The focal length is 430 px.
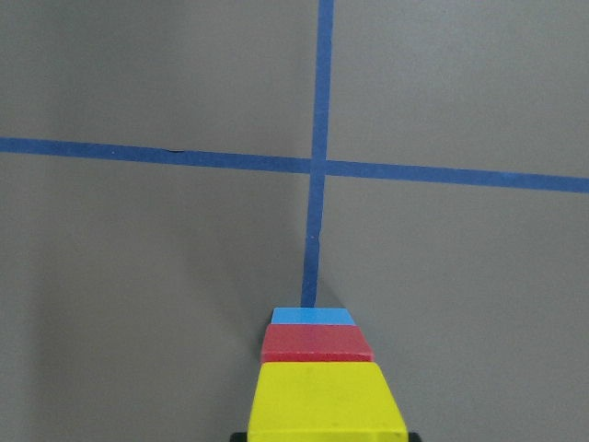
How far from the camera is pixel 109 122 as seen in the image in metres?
0.285

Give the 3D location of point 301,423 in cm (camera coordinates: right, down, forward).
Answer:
(0.2, 7.1, 15.2)

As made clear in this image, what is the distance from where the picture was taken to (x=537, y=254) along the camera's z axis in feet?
0.942

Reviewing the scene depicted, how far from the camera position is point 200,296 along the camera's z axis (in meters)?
0.288

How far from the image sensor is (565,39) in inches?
11.17

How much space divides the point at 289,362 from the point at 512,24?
0.261 metres

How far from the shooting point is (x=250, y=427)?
14.9cm

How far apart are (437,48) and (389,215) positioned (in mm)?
116

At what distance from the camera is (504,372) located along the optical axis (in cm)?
28.9

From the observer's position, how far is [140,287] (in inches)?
11.31

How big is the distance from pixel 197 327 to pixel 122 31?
8.00 inches

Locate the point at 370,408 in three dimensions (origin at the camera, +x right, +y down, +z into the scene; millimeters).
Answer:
(28, 69, 160)

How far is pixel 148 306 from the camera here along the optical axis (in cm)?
28.8

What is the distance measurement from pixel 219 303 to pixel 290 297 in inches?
1.88

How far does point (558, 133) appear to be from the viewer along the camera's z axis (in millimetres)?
285

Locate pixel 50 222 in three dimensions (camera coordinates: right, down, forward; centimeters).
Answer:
(-16.4, 0.0, 28.6)

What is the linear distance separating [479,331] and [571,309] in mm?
64

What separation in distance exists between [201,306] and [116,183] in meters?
0.100
